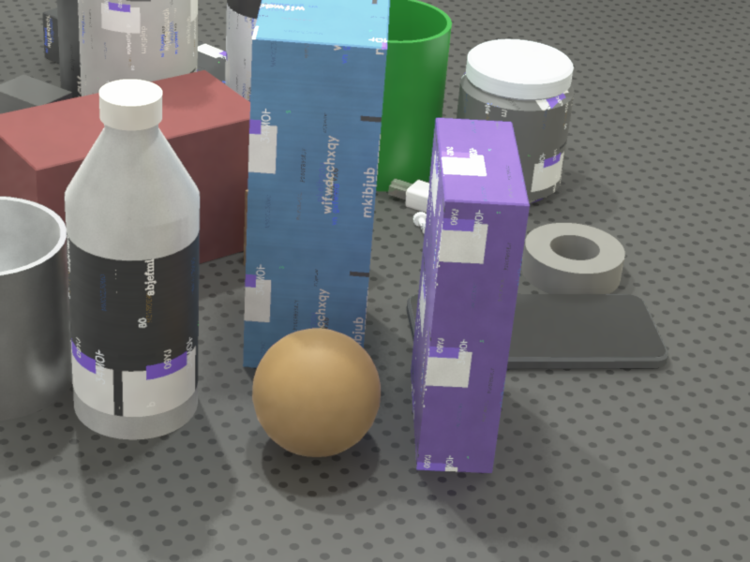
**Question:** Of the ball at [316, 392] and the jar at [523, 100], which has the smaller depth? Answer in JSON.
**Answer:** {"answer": "ball"}

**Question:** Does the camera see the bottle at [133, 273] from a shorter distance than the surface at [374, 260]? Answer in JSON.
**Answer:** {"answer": true}

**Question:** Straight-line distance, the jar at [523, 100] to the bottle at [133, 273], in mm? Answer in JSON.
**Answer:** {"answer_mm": 359}

